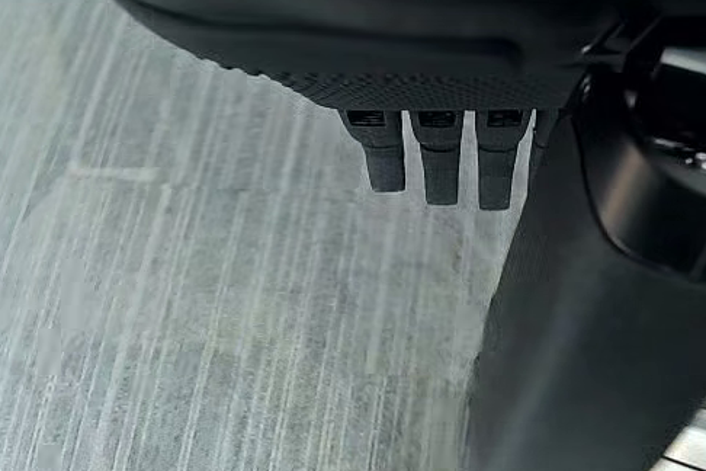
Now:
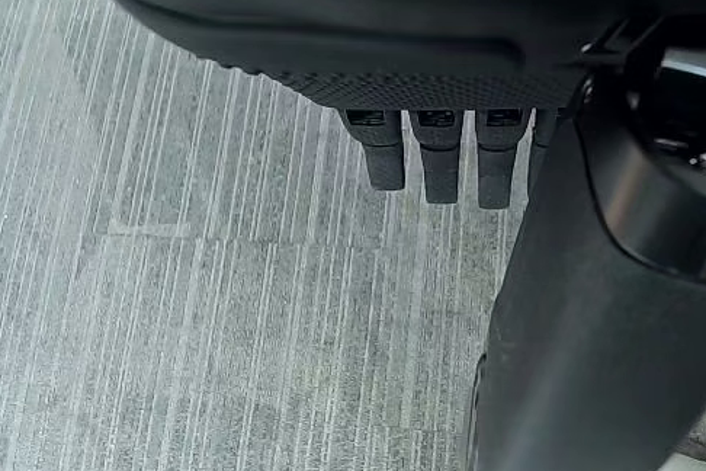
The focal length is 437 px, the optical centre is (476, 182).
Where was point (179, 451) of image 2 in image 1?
[126, 400]
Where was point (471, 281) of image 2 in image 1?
[441, 237]
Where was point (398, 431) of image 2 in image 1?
[363, 377]
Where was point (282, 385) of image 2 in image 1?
[244, 333]
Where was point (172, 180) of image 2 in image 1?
[141, 126]
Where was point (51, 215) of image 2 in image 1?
[3, 154]
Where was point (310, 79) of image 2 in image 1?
on the gripper
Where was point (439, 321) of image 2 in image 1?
[408, 273]
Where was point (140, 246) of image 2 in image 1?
[100, 189]
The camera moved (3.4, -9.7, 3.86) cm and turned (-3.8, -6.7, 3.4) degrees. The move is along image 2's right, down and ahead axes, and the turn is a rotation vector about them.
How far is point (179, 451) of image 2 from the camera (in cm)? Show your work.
Same point in image 1: (126, 400)
Lens distortion: small
Without the rotation = (126, 400) rotated by (3.8, 6.7, -3.4) degrees = (222, 366)
Parallax in y = 366 - 451 = -85 px
Pixels from centre = 366 - 182 = 184 px
Depth = (focal length * move down - pixels from centre * move ahead) / parallax = (437 * (-9.7) - 184 * 3.86) / (-85) = (-4238.9 - 710.24) / (-85) = -4949.14 / (-85) = 58.2 cm
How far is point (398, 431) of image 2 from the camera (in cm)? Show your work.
Same point in image 1: (363, 377)
Lens distortion: small
Without the rotation = (363, 377) rotated by (3.8, 6.7, -3.4) degrees = (429, 344)
Parallax in y = 344 - 431 = -87 px
Pixels from centre = 344 - 182 = 162 px
Depth = (focal length * move down - pixels from centre * move ahead) / parallax = (437 * (-9.7) - 162 * 3.86) / (-87) = (-4238.9 - 625.32) / (-87) = -4864.22 / (-87) = 55.9 cm
